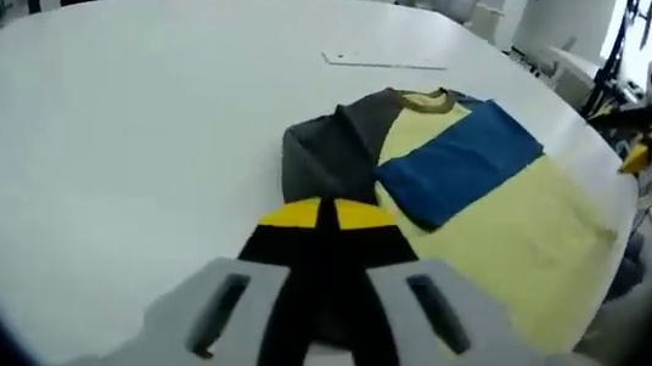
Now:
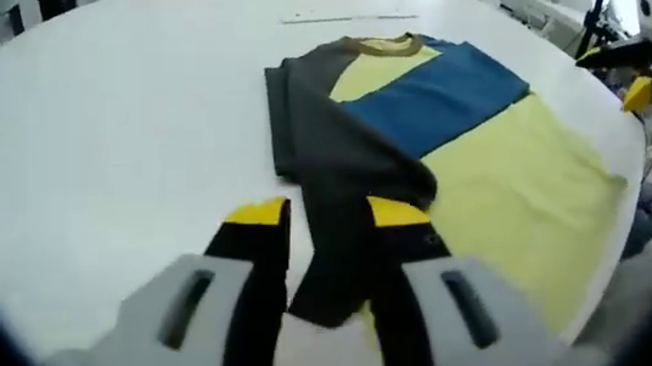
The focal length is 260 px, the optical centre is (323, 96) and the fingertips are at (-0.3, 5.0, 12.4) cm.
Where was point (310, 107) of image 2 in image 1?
[363, 160]
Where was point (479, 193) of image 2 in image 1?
[497, 243]
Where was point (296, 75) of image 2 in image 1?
[350, 126]
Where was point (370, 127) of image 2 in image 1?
[412, 183]
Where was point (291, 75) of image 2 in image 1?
[346, 126]
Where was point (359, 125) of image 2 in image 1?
[402, 181]
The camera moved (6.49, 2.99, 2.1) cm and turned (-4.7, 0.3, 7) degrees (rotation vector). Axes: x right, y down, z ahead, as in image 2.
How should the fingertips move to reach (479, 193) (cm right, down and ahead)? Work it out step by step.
In image 1: (497, 243)
Lens distortion: too large to triangulate
Estimated depth ~ 17.9 cm
Right of the camera ~ 13.3 cm
Down from the camera ~ 8.3 cm
Offset = (right, down, depth) - fingertips = (13.3, 8.3, 17.9) - (-0.3, 5.0, 12.4) = (13.6, 3.3, 5.5) cm
Is that point where the fingertips would close? no
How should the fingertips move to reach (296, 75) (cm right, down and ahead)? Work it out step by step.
In image 1: (350, 126)
Lens distortion: small
Corrected for the turn = (350, 126) rotated by (4.7, -0.3, -7) degrees = (351, 101)
Shift in x = 351 - 296 = 55 px
Pixels from centre = 351 - 323 = 28 px
Depth = (focal length * move right - pixels from centre * move ahead) / shift = (260 * 6.49 - 28 * 2.1) / 55 = (1687.4 - 58.8) / 55 = 1628.6 / 55 = 29.6 cm
Right of the camera = (x - centre x) * depth / focal length = (296 - 323) * 29.6 / 260 = -3.1 cm
Down from the camera = (y - centre y) * depth / focal length = (75 - 96) * 29.6 / 260 = -2.4 cm
Offset = (right, down, depth) - fingertips = (-3.1, -2.4, 29.6) - (-0.3, 5.0, 12.4) = (-2.8, -7.4, 17.2) cm
Is that point where the fingertips would close? no
